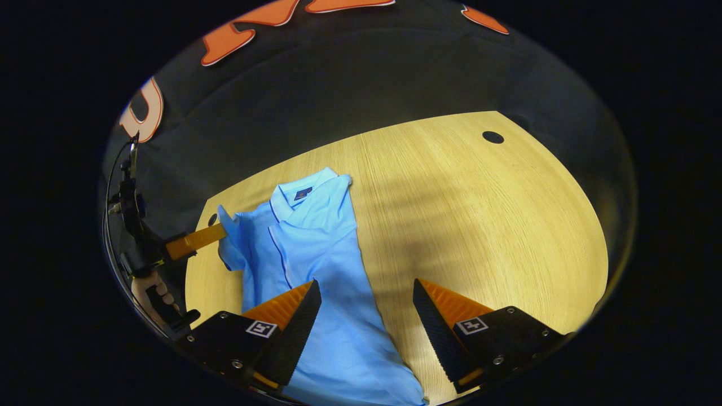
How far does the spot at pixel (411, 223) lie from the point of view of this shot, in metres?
0.258 m
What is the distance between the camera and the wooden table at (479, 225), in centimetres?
22.0 cm
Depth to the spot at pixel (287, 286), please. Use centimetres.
24.5 cm
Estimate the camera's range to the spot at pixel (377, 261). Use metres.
0.239 m
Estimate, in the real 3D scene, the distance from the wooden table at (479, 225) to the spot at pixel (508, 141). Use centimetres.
28.2 cm
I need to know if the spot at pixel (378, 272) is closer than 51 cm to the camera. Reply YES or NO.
YES
